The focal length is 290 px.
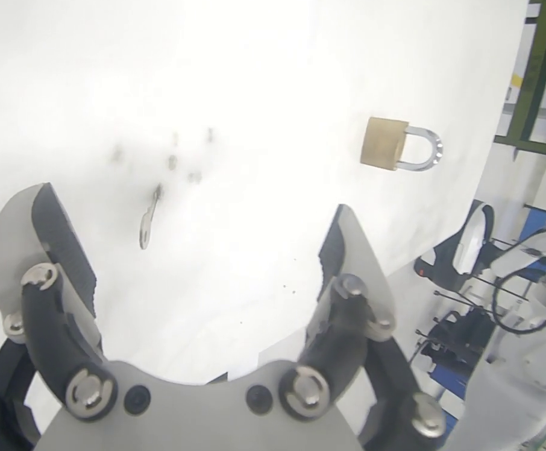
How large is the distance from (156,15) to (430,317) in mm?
4338

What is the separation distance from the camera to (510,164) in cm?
359.7

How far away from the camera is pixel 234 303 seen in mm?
251

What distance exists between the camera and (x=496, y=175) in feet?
11.214

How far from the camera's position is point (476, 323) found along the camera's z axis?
12.144 feet

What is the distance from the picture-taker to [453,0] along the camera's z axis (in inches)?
12.27

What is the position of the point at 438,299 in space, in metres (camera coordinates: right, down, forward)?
(1.849, 0.831, 3.727)

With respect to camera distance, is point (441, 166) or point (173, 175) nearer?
point (173, 175)

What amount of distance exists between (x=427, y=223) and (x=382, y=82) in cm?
30.9

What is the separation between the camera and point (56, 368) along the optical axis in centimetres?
6.0

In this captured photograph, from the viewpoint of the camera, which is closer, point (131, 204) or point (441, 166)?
point (131, 204)

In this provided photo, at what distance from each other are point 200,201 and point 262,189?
0.054 metres

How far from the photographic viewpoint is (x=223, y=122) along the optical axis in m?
0.169

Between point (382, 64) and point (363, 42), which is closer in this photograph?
point (363, 42)

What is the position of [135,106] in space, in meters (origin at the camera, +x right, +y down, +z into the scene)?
(-0.067, -0.059, 0.128)

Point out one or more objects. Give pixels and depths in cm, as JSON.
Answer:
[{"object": "key", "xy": [147, 221], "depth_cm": 15.9}, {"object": "padlock", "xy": [402, 146], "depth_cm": 27.9}]

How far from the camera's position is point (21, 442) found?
0.186ft

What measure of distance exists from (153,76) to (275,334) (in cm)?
27.6
